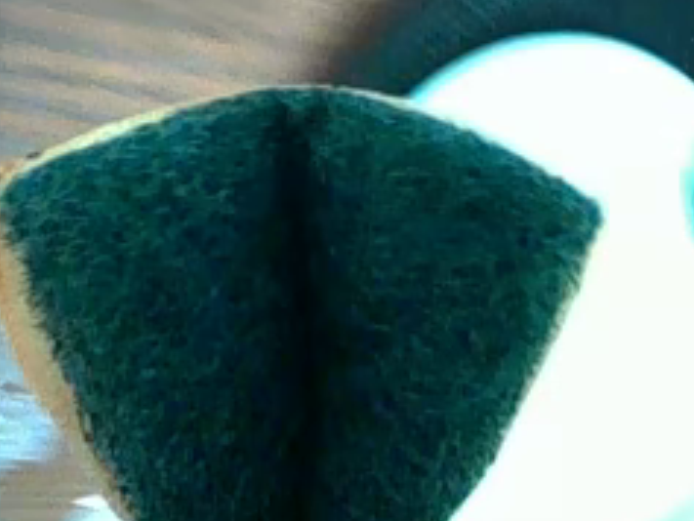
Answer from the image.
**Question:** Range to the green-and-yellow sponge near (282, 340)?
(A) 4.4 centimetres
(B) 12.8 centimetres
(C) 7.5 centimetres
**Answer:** (C) 7.5 centimetres

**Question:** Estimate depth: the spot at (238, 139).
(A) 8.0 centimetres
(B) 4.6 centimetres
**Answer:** (A) 8.0 centimetres

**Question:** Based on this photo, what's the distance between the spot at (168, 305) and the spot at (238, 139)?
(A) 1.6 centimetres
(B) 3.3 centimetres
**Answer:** (A) 1.6 centimetres

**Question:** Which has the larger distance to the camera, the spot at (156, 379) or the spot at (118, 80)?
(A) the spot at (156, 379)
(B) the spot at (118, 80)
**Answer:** (B) the spot at (118, 80)

